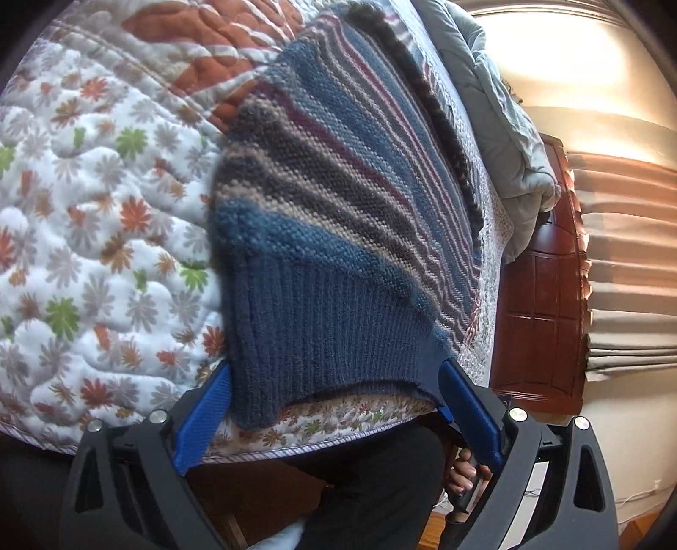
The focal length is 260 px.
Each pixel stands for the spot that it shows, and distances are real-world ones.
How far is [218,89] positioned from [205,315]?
0.319ft

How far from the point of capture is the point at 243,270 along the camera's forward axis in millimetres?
98

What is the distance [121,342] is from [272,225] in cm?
7.8

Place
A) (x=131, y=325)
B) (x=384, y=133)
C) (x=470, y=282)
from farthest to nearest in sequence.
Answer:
(x=470, y=282) > (x=384, y=133) > (x=131, y=325)

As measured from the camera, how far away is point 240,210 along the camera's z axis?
0.10 m

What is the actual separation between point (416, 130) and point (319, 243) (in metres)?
0.21

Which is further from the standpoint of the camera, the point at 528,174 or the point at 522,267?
the point at 522,267

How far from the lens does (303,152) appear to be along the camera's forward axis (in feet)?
0.39

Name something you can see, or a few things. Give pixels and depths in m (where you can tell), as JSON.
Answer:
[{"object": "grey blanket", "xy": [499, 126], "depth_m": 0.688}, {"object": "striped knit sweater", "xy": [339, 219], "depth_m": 0.143}, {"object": "dark wooden cabinet", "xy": [542, 305], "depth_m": 0.996}, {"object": "flowered quilt", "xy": [97, 236]}]

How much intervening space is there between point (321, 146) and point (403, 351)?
17.3 centimetres

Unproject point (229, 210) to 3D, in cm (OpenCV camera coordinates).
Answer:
(-4.3, -3.0, 9.3)

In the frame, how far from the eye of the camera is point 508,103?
659 mm

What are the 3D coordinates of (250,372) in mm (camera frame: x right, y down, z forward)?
(-36, 35, 98)

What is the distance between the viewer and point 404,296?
0.21m

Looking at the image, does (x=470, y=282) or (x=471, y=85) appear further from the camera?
(x=471, y=85)

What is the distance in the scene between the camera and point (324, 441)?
0.16 metres

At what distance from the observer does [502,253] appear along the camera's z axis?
1.06m

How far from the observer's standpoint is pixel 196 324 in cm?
8.6
